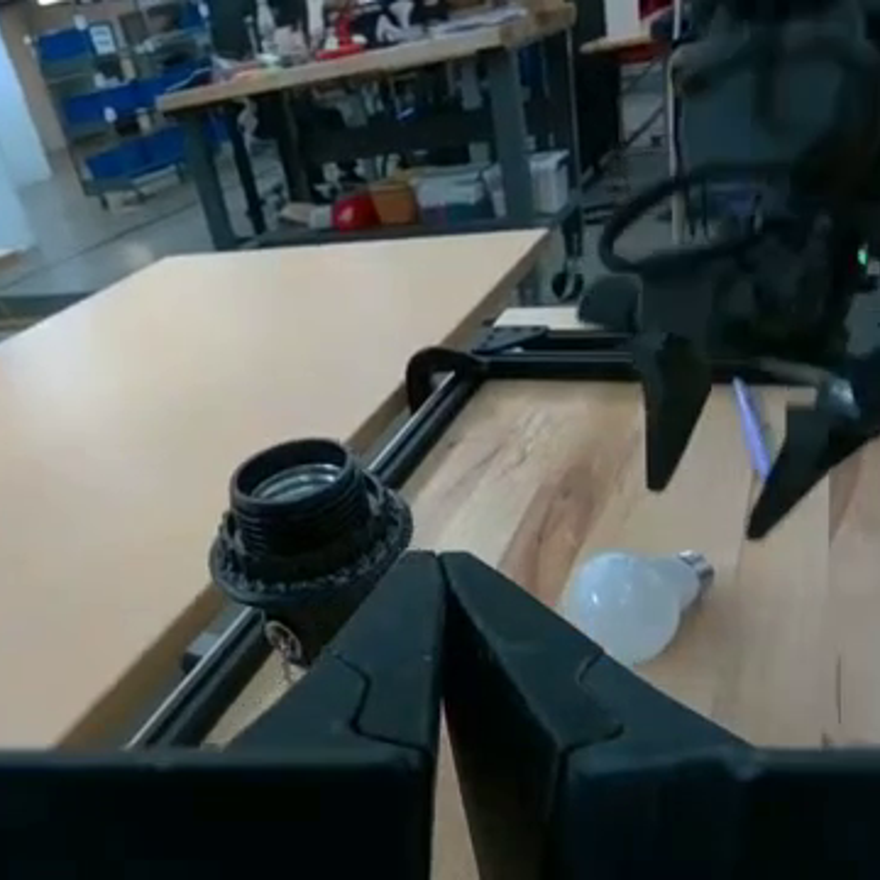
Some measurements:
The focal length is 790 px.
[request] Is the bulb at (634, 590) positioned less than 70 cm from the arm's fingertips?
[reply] yes
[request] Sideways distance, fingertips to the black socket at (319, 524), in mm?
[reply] left: 22
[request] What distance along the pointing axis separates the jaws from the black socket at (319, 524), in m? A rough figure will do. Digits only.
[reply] 0.08
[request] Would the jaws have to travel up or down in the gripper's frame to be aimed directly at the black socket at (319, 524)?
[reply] down
